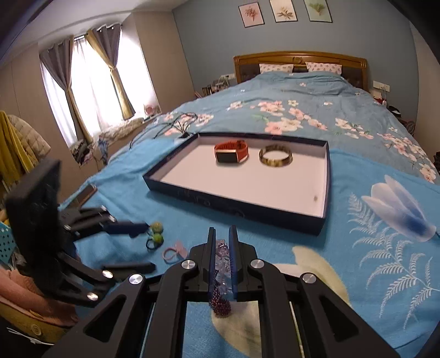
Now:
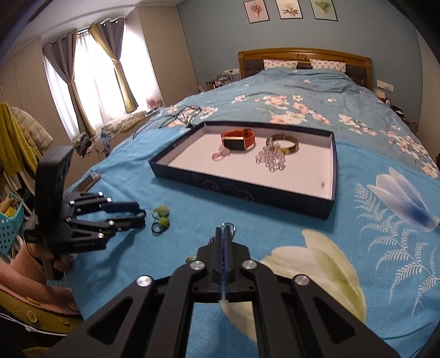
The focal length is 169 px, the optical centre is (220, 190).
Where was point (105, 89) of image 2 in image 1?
[102, 96]
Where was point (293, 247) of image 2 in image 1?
[283, 264]
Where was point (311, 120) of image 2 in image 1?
[307, 126]
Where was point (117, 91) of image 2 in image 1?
[114, 98]
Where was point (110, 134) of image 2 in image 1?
[108, 142]
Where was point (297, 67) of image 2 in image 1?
[293, 71]
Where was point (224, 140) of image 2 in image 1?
[217, 153]
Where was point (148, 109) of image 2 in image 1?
[145, 116]
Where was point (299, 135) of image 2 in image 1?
[293, 145]
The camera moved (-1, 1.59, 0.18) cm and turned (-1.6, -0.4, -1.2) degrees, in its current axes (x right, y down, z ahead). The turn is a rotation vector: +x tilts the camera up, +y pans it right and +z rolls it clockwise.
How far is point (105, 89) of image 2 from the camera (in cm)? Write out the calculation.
In image 1: (102, 96)
Lens distortion: too large to triangulate
Depth ≈ 169.5 cm
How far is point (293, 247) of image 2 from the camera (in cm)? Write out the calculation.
In image 1: (283, 264)
Lens distortion: too large to triangulate
Depth ≈ 15.3 cm
